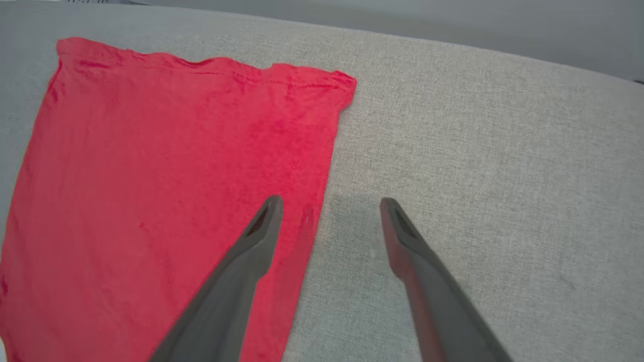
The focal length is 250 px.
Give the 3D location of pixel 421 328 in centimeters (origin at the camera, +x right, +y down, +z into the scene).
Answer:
(2.8, 4.1, 6.7)

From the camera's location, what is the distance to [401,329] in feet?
0.587

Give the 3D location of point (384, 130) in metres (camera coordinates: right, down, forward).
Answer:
(0.052, -0.042, 0.204)

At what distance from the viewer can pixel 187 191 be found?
8.32 inches

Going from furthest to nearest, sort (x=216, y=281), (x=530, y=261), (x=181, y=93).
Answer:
(x=181, y=93) > (x=530, y=261) > (x=216, y=281)

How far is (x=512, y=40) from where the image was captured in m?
0.333

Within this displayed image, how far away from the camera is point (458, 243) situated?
18.4 cm

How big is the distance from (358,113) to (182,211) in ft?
0.563

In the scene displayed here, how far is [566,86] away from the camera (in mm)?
203

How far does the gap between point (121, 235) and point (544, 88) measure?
38.7 centimetres

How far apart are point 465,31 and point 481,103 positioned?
8.43 inches

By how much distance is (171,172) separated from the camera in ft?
0.711

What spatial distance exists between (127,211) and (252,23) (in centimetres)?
21.6

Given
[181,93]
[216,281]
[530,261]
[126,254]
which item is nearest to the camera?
[216,281]

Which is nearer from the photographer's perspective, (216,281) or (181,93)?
(216,281)

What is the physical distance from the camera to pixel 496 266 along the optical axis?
17.9cm

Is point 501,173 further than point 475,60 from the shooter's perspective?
No

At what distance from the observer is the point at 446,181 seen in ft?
0.630

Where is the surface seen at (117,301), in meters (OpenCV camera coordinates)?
(-0.172, 0.102, 0.200)

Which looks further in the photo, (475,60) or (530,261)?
(475,60)

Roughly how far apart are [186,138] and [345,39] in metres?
0.174

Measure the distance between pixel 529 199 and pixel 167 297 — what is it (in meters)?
0.296

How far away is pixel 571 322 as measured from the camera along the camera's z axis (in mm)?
170
